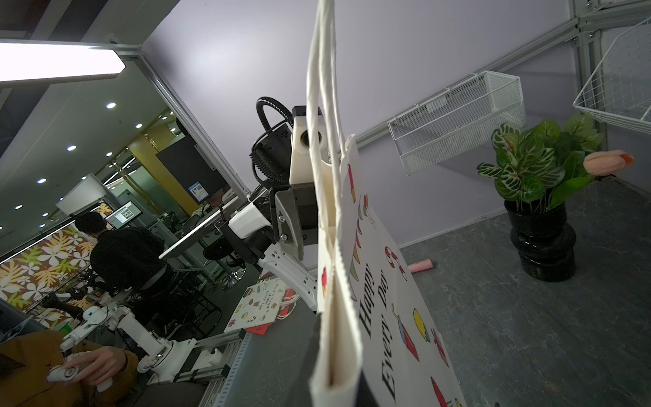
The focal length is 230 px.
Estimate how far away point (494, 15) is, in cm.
52.9
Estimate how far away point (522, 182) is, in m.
0.410
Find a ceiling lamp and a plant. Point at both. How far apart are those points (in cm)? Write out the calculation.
Ceiling lamp: at (66, 66), depth ≈ 48.8 cm
Plant: at (539, 173), depth ≈ 38.6 cm
Offset in the image plane ≈ 94.6 cm
Depth offset = 48.8 - 38.6 = 10.2 cm
Total distance = √(offset in the image plane² + depth offset²) = √(94.6² + 10.2²) = 95.1 cm
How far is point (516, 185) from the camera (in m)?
0.413
